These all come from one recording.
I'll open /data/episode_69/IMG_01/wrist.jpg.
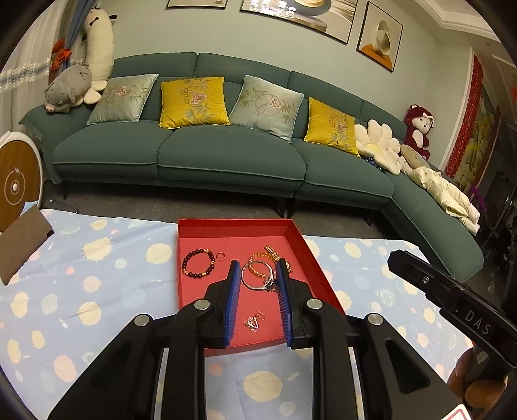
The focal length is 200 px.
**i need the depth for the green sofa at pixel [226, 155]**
33.8 in, roughly.

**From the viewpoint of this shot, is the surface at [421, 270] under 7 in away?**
Yes.

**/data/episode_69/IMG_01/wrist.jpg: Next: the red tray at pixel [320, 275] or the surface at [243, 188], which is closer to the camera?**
It's the red tray at pixel [320, 275].

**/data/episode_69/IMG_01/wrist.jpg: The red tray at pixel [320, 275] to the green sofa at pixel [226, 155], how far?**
Estimated: 27.3 in.

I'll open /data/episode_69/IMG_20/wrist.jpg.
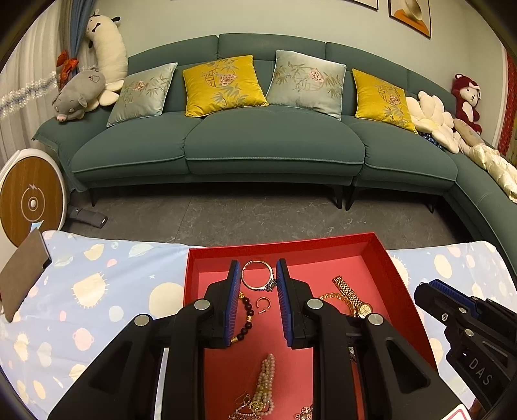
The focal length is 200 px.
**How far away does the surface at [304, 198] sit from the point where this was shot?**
Its depth is about 39.8 in.

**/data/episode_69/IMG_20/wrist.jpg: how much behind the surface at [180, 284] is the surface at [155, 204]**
Something like 28.7 in.

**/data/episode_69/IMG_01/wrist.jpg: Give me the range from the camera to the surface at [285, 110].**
44.8 in or so.

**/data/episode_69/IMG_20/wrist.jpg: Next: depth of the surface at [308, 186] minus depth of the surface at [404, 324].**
About 36.2 in.

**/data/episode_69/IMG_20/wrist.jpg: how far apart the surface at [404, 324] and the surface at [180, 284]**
approx 11.2 in

